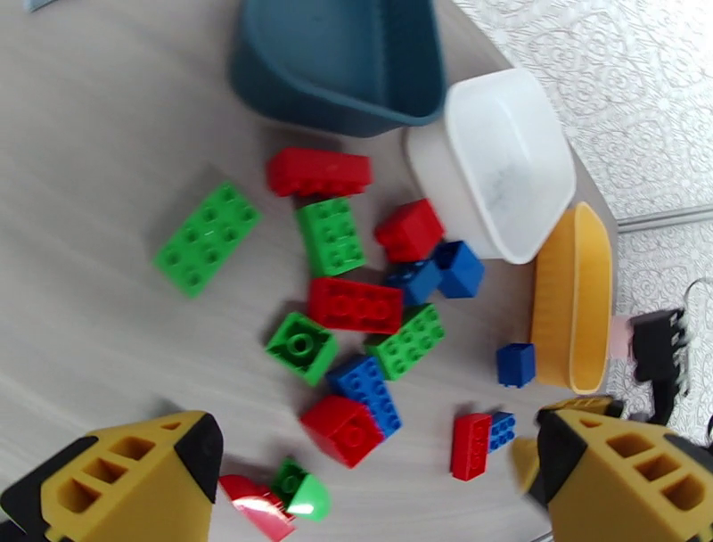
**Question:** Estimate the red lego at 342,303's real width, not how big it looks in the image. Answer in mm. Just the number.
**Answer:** 32

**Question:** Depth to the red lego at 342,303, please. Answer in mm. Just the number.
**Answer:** 246

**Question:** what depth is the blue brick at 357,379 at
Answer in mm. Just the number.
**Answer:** 241

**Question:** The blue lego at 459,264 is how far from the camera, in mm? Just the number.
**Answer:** 303

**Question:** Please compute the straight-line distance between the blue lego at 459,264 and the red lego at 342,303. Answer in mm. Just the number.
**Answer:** 111

